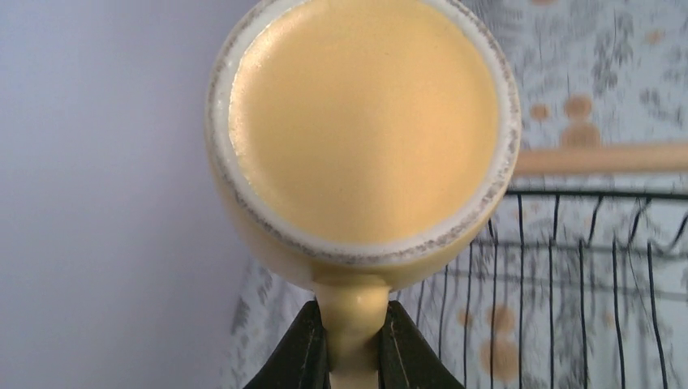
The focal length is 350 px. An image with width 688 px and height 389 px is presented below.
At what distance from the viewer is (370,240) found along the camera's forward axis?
2.50 inches

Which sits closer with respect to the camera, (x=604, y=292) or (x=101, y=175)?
(x=604, y=292)

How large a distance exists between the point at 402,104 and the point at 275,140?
0.98 inches

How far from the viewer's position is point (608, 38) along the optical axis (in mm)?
406

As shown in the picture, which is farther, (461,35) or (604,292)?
(604,292)

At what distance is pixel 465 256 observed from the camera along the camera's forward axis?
41.7cm

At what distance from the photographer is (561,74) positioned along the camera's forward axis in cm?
42.0

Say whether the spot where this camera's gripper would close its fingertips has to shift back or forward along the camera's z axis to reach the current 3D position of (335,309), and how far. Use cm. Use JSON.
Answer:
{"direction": "back", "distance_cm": 2.2}

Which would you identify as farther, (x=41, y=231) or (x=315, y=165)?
(x=41, y=231)

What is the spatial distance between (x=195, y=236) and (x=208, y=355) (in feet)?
0.613

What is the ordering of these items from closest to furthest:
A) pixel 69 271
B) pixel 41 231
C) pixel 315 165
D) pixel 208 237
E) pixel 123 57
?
pixel 315 165, pixel 41 231, pixel 69 271, pixel 123 57, pixel 208 237

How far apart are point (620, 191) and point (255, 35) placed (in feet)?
1.394

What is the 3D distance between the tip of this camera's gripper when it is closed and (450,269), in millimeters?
354

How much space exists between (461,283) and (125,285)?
0.395m

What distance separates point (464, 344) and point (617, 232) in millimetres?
197

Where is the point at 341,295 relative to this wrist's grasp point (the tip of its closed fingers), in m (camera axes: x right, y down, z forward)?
(-0.003, -0.014, -0.024)

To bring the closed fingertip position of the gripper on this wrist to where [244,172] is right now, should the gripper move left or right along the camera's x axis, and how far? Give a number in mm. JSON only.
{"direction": "left", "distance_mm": 20}

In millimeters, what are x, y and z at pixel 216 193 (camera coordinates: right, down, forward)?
(-188, 0, 508)

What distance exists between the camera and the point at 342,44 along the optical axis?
6.7 cm

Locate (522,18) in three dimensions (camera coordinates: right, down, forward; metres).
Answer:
(0.235, -0.233, 0.462)

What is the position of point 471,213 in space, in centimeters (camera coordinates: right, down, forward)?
(2.4, 0.4, 6.5)

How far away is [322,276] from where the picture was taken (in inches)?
2.69

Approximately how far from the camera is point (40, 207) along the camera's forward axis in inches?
13.10

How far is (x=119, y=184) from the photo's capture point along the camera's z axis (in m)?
0.392

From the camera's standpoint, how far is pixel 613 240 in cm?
35.4

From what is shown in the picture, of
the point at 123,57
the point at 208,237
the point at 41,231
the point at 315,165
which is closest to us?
the point at 315,165

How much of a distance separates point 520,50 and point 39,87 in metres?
0.535
